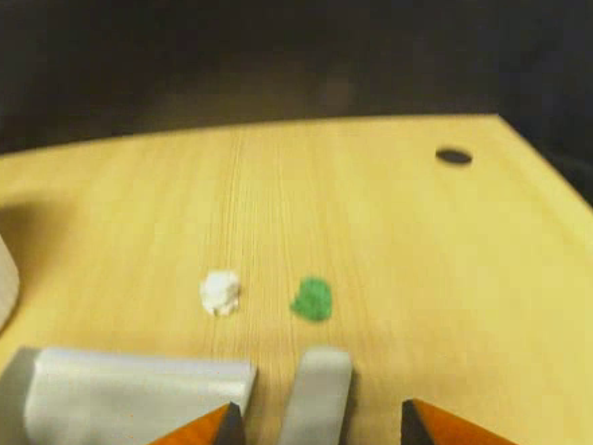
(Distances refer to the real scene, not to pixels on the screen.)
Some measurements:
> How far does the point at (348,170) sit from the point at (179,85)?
0.259 meters
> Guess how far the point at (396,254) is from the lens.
0.385 meters
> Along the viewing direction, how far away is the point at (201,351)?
0.308 meters
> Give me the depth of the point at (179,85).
0.530 meters
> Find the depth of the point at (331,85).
0.550 meters
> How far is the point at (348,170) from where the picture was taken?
0.495 meters
